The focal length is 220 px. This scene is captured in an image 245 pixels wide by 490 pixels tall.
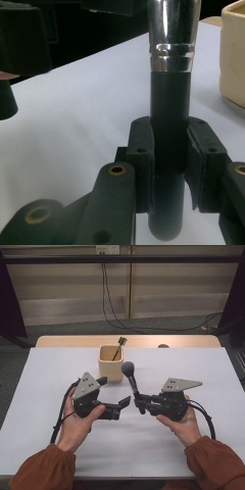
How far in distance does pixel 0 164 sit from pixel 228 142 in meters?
0.271

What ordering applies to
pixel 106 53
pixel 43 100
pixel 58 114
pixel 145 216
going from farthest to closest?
pixel 106 53
pixel 43 100
pixel 58 114
pixel 145 216

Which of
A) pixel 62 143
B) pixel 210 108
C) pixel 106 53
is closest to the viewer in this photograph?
pixel 210 108

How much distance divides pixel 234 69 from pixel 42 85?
338 mm

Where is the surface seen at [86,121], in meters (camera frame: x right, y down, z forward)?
(-0.049, -0.001, 0.313)

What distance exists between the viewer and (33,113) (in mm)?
362

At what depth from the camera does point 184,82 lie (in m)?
0.071

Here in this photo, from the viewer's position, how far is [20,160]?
286mm

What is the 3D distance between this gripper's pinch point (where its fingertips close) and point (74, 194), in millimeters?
151

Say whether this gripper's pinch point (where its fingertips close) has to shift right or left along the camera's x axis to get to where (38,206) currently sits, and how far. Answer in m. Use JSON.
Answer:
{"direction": "left", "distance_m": 0.044}

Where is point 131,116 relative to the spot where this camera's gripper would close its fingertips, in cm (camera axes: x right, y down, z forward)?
(-0.9, -1.4, 18.7)

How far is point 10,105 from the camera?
22.7cm

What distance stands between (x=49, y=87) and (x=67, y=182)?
23.2 cm

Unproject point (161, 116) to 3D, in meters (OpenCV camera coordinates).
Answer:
(0.013, -0.002, 0.074)

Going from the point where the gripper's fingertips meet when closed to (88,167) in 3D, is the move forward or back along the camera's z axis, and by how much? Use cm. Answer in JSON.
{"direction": "forward", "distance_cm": 13.8}

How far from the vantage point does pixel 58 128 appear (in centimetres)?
31.8

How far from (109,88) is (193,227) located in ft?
0.822

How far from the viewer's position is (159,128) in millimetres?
76

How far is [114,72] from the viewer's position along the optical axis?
1.322ft

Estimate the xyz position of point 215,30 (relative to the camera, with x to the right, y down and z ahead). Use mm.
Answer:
(198, -196, 448)

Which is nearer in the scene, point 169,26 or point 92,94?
point 169,26

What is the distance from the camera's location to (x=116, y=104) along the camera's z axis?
32.6 centimetres

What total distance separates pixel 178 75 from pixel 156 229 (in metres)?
0.060

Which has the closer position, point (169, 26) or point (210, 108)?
point (169, 26)

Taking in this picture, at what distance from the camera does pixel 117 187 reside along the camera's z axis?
0.061 meters

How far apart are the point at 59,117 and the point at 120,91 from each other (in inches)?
3.91

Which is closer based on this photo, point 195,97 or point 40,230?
point 40,230
